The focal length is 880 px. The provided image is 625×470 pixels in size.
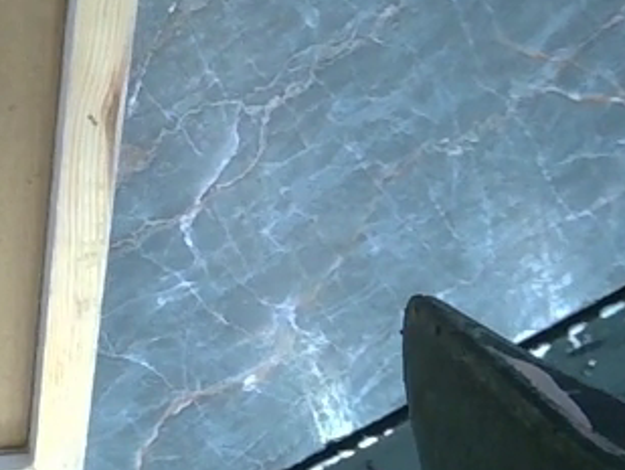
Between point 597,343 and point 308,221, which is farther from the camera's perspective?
point 597,343

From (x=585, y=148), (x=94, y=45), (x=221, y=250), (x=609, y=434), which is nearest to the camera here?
(x=609, y=434)

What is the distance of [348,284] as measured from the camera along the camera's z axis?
0.29 meters

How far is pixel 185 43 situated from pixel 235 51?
0.01 m

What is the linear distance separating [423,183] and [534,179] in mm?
44

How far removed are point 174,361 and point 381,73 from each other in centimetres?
10.9

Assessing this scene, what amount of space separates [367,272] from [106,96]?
0.369 ft

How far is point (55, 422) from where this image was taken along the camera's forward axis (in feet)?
0.81

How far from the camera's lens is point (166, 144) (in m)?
0.24

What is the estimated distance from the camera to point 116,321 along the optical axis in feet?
0.86

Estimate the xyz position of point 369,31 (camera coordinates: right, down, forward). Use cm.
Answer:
(1.5, -5.9, 26.0)

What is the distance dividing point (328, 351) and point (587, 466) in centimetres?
21.5

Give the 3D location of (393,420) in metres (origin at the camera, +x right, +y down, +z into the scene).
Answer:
(0.028, 0.068, 0.330)

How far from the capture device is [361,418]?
0.32 metres

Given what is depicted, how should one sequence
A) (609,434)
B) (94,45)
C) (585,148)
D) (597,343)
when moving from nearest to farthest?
(609,434) < (94,45) < (585,148) < (597,343)

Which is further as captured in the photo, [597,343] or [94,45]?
[597,343]

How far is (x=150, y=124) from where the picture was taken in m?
0.24

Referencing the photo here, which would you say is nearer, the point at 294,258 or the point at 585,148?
the point at 294,258

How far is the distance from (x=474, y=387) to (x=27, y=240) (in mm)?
154

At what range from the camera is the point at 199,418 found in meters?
0.29

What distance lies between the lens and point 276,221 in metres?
0.27

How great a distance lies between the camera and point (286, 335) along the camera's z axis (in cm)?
29.2

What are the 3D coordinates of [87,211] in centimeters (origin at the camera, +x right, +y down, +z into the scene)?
(-6.2, -0.6, 23.4)
